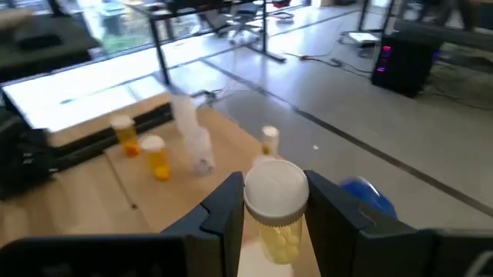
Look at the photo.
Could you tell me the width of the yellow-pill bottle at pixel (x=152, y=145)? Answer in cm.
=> Best guess: 2.3 centimetres.
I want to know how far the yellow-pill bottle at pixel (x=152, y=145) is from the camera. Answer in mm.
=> Somewhere near 305 millimetres.
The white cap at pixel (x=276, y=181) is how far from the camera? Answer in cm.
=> I'd say 9.5 centimetres.
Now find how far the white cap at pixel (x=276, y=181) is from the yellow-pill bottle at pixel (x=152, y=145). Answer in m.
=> Around 0.247 metres.
